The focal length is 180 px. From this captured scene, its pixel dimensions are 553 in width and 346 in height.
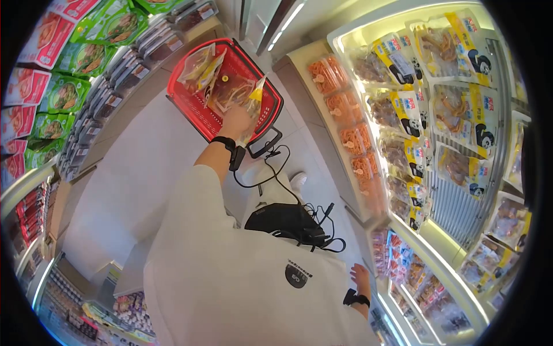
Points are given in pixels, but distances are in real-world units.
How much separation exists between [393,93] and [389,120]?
0.412ft

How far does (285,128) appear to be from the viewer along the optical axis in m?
1.208

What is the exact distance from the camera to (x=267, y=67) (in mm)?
1067

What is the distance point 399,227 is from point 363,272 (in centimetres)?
73.5

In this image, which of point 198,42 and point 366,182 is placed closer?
point 198,42

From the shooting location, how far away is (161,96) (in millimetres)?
1095

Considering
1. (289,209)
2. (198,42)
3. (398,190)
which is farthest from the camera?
(398,190)

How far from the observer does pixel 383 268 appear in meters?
1.483

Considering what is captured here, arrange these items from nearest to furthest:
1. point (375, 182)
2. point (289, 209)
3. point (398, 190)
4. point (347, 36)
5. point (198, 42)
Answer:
point (289, 209) → point (347, 36) → point (198, 42) → point (398, 190) → point (375, 182)

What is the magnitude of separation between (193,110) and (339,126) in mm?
704

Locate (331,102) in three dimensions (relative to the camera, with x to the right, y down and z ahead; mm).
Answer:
(301, -310, 742)

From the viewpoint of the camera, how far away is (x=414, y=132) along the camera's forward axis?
0.507 metres

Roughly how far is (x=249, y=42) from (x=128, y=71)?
78.8 centimetres

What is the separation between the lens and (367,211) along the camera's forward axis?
1.102 m

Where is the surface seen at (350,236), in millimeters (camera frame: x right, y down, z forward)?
(931, 739, 1723)

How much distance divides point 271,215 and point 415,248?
3.832ft

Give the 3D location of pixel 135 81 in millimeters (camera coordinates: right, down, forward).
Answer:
(-579, -388, 550)

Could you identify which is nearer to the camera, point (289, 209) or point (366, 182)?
point (289, 209)

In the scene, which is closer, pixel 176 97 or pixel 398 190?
pixel 176 97

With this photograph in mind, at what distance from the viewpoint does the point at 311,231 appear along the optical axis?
0.389 m

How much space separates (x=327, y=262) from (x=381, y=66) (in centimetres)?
63.9

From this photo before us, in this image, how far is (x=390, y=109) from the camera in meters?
0.555

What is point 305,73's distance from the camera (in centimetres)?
71.1
